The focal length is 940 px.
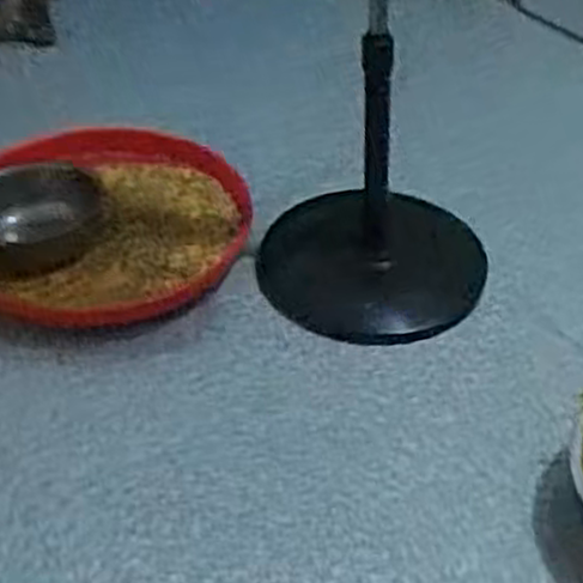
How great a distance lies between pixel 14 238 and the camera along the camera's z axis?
4.522 ft

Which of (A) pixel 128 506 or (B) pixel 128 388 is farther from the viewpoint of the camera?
(B) pixel 128 388

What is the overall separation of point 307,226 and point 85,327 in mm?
351

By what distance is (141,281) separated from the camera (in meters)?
1.38

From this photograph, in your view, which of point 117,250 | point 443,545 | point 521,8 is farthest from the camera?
point 521,8

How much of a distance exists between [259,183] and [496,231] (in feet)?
1.46

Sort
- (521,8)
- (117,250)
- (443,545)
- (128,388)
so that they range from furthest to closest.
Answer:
(521,8) → (117,250) → (128,388) → (443,545)

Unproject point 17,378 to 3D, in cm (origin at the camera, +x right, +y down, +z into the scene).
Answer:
(-36.0, 11.7, 126.6)

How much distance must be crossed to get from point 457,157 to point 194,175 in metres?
0.46

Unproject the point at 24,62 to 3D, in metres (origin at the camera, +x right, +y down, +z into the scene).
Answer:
(-0.481, -0.411, 1.799)

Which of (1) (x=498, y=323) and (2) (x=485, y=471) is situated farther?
(1) (x=498, y=323)

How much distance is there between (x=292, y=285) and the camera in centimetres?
143.1

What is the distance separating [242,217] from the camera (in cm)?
146.0

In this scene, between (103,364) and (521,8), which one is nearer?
(103,364)

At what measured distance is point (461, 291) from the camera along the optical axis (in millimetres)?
1386

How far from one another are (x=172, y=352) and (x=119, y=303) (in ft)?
0.34

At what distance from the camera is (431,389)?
1.26 meters

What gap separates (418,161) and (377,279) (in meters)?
0.31

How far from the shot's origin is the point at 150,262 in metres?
1.40

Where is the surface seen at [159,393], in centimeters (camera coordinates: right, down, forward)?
(-17.2, 13.4, 124.2)

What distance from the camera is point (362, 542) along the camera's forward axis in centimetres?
108.2

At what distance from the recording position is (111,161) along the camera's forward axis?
1.52m

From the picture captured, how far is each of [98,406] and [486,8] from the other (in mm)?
1126
